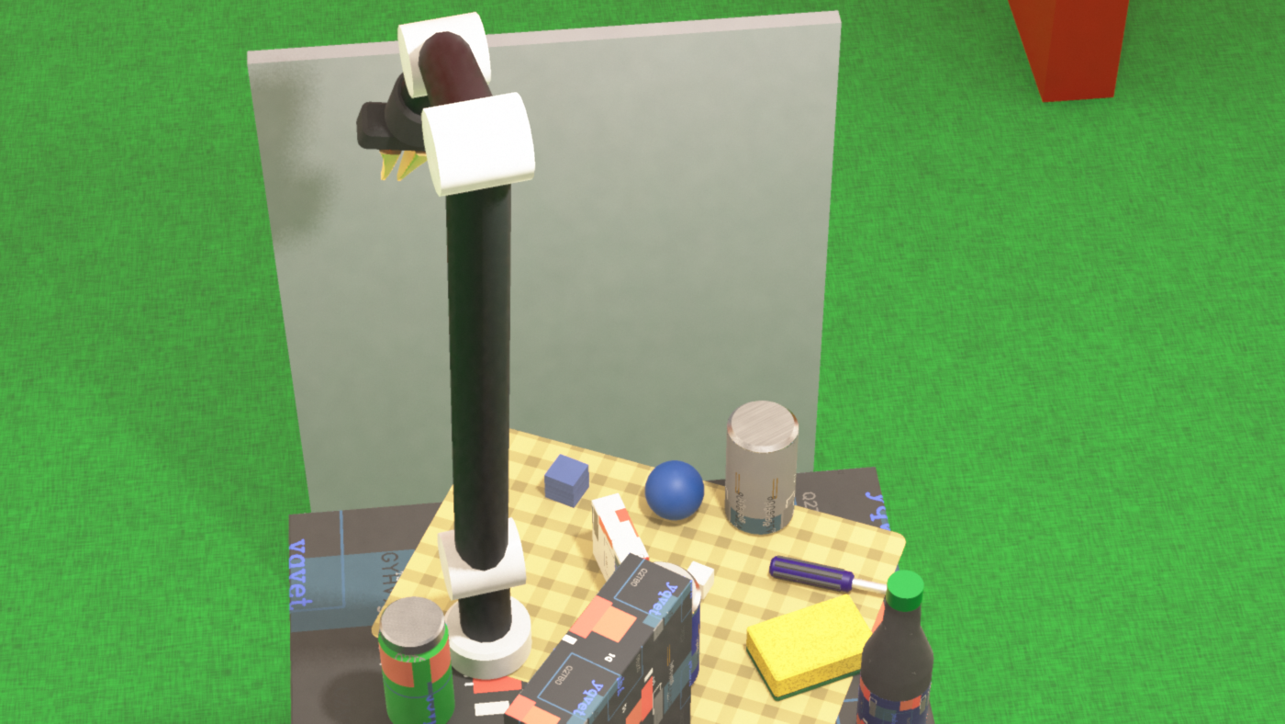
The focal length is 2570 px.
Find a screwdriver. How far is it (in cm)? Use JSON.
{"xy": [820, 575], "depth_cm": 237.3}
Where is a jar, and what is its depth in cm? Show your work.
Position in the image: (416, 662)
Opposite edges: (381, 664), (450, 658)
Size in the image = √((450 − 381)² + (664 − 658)²) = 69 px
True size ≈ 5.9 cm
Depth = focal length × true size / size in the image = 2570 × 5.9 / 69 = 219.8 cm
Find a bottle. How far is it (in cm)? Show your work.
Position in the image: (897, 659)
Opposite edges: (863, 645), (932, 651)
Size in the image = √((932 − 863)² + (651 − 645)²) = 69 px
True size ≈ 5.7 cm
Depth = focal length × true size / size in the image = 2570 × 5.7 / 69 = 212.3 cm
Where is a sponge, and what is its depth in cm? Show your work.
Position in the image: (809, 647)
Opposite edges: (798, 610), (823, 685)
Size in the image = √((823 − 798)² + (685 − 610)²) = 79 px
True size ≈ 7.3 cm
Depth = focal length × true size / size in the image = 2570 × 7.3 / 79 = 237.5 cm
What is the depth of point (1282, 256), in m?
3.588
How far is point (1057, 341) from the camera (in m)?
3.472
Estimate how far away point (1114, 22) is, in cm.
373.2
